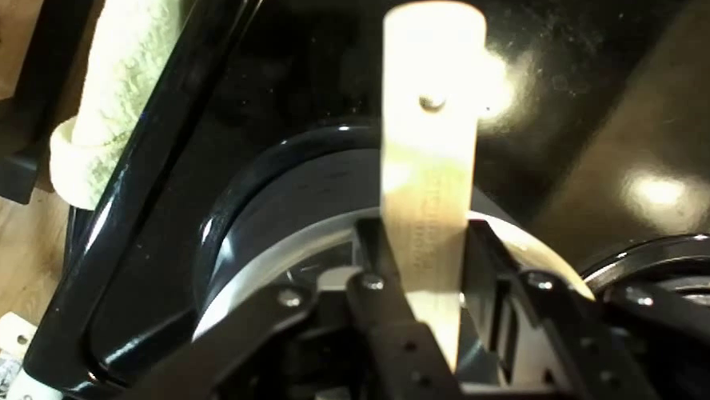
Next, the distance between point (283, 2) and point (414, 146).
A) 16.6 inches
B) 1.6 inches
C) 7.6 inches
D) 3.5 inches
C
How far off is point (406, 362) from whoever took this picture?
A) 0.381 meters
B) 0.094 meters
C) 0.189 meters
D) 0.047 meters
B
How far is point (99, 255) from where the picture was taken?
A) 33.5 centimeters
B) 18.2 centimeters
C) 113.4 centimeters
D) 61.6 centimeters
A
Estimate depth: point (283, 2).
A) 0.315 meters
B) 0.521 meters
A
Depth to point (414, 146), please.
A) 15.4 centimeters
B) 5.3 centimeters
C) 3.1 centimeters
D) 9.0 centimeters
A
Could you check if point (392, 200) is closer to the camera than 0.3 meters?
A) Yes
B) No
A
